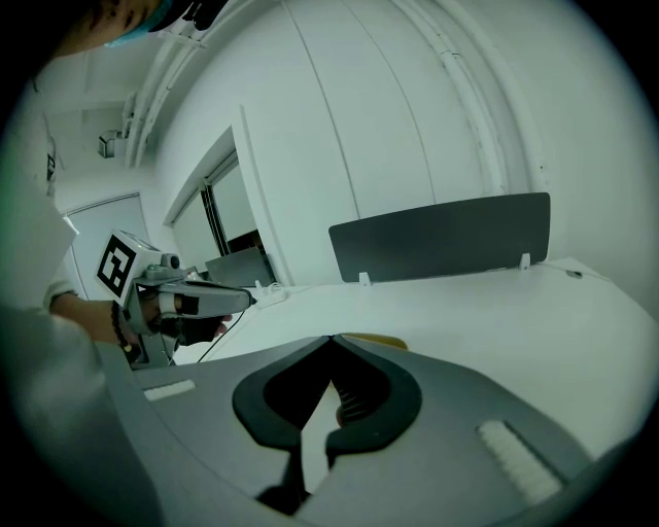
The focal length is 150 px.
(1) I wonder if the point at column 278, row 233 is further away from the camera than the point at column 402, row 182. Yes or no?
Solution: yes
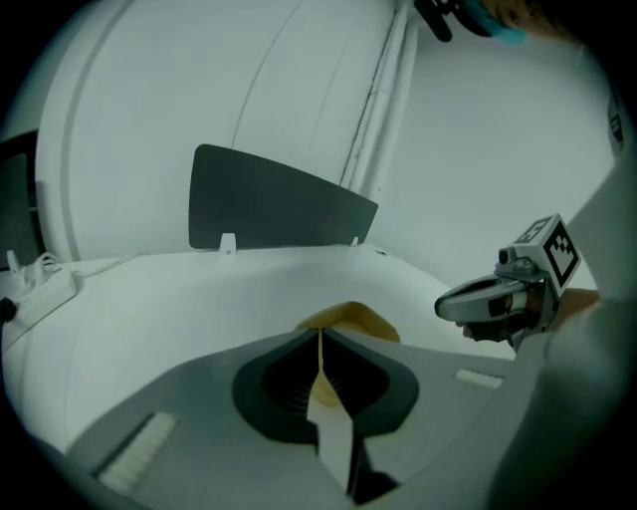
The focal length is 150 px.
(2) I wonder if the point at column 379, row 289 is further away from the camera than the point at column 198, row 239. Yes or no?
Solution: yes
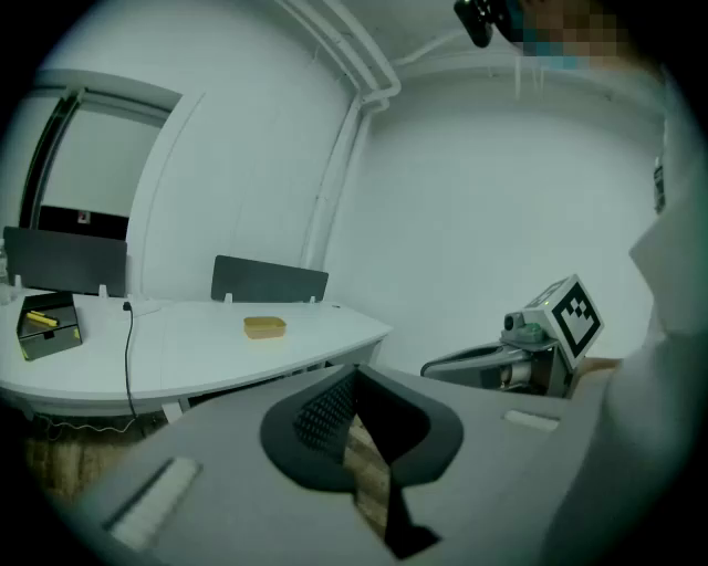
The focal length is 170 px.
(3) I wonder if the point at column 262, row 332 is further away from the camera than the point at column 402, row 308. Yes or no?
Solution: no
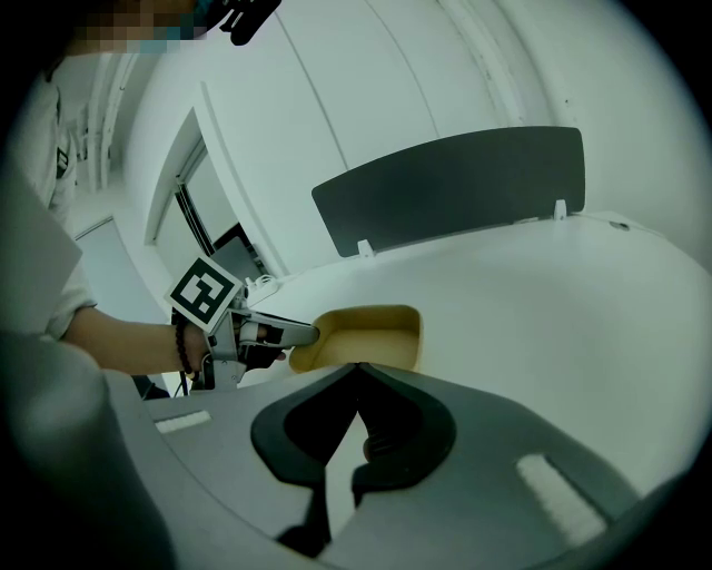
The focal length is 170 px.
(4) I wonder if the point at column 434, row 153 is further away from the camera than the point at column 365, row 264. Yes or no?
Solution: no
